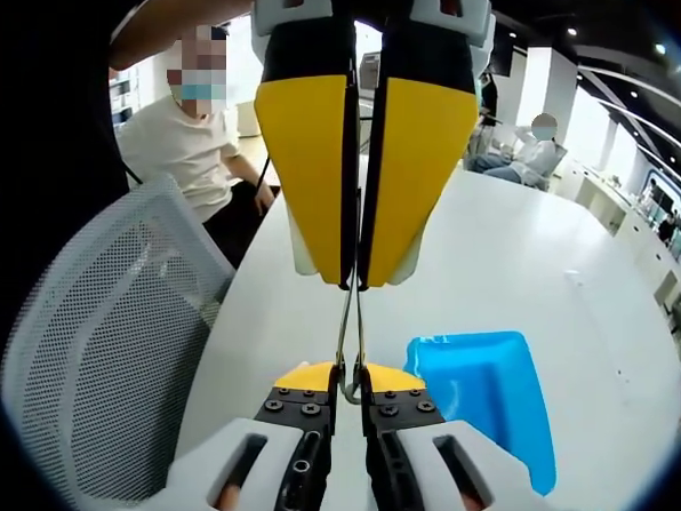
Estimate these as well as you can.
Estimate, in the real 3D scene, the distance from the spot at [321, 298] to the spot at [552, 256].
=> 46.0 centimetres
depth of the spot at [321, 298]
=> 27.3 centimetres
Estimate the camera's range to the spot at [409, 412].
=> 6.5 centimetres
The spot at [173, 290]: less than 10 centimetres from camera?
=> Nope
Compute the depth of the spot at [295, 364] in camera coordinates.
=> 21.0 centimetres
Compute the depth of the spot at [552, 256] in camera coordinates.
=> 35.1 centimetres
